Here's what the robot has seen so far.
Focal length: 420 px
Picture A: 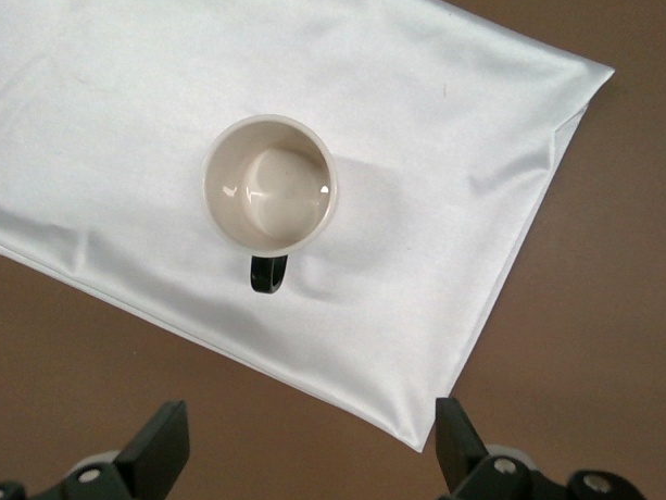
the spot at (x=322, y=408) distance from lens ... 37.6 cm
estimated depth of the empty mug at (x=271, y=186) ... 36.7 cm
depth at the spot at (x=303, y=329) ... 36.7 cm
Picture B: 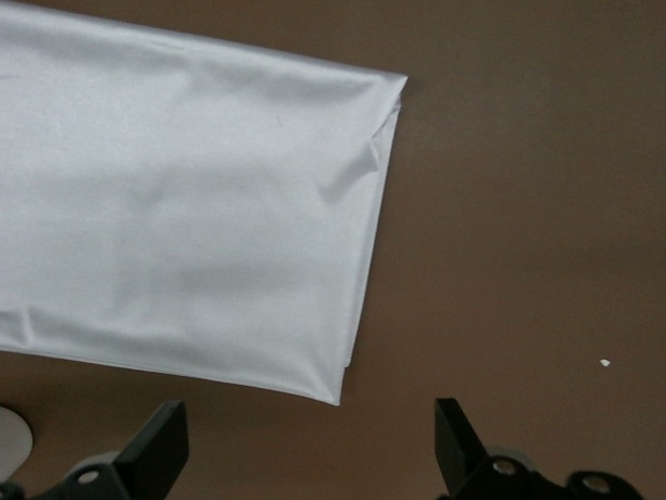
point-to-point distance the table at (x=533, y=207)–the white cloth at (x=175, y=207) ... 36.9 cm
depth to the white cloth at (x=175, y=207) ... 43.0 cm
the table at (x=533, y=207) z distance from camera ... 43.1 cm
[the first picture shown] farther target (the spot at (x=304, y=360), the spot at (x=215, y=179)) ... the spot at (x=304, y=360)
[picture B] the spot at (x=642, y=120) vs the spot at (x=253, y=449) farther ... the spot at (x=253, y=449)
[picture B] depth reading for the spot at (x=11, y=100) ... 40.8 cm
